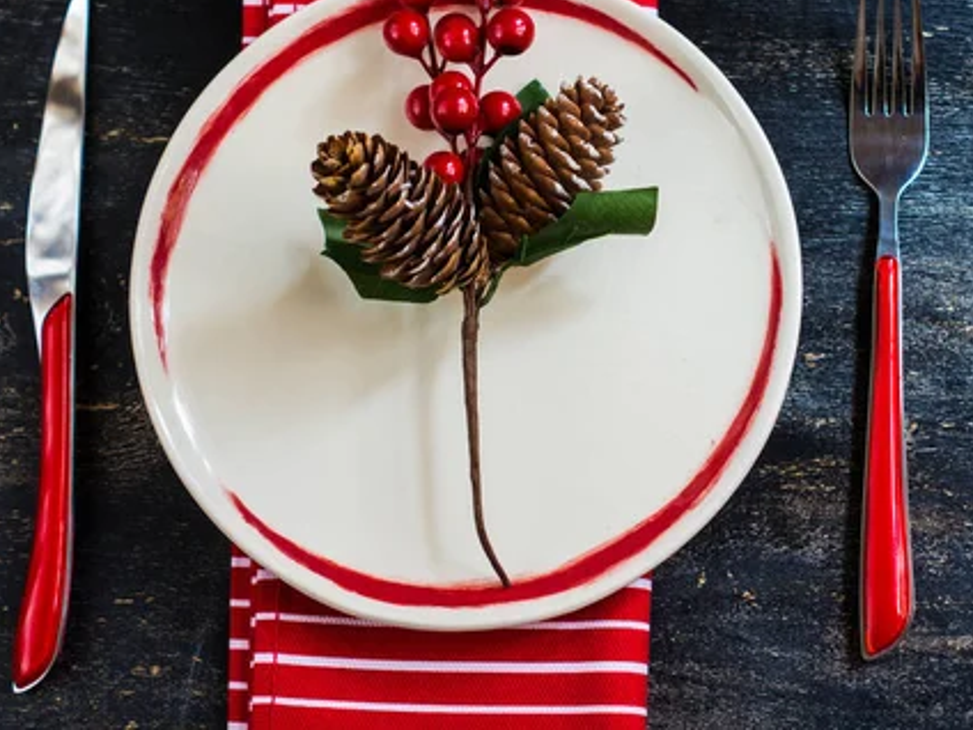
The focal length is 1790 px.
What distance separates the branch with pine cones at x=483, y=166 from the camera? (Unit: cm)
The branch with pine cones at x=483, y=166 appears at a camera distance of 51.8 cm.
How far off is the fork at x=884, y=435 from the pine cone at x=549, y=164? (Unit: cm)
The segment joining the pine cone at x=549, y=164 and the fork at x=884, y=435 has a length of 14.5 cm.
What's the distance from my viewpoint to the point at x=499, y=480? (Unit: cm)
The distance from the camera to the point at x=499, y=480 is 53.2 cm.
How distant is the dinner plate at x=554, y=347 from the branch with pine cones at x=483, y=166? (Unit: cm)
The estimated distance from the dinner plate at x=554, y=347 to the branch with pine cones at x=483, y=166 is 6.0 cm.
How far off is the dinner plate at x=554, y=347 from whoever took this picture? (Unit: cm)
From where the picture was taken, the dinner plate at x=554, y=347 is about 53.6 cm away.
